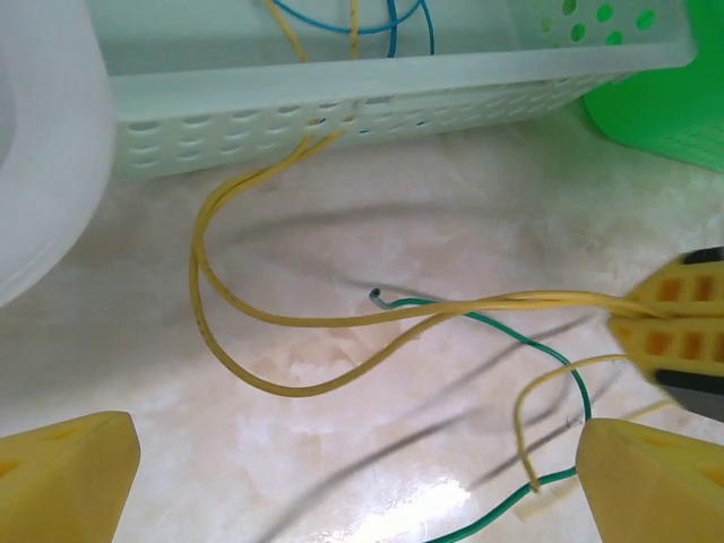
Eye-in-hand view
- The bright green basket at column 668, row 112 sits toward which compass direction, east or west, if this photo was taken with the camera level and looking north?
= east
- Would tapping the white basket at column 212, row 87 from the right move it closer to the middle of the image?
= no
